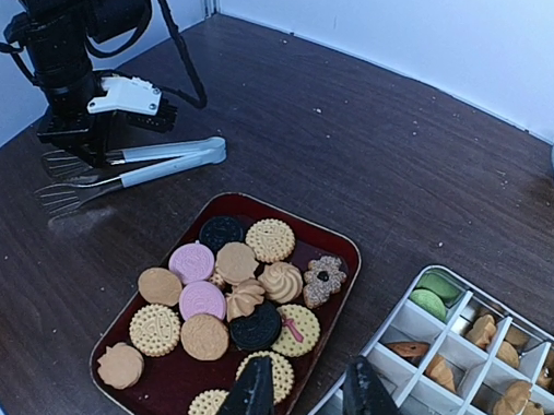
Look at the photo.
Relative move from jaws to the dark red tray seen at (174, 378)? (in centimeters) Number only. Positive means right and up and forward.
[-10.9, -17.6, 11.1]
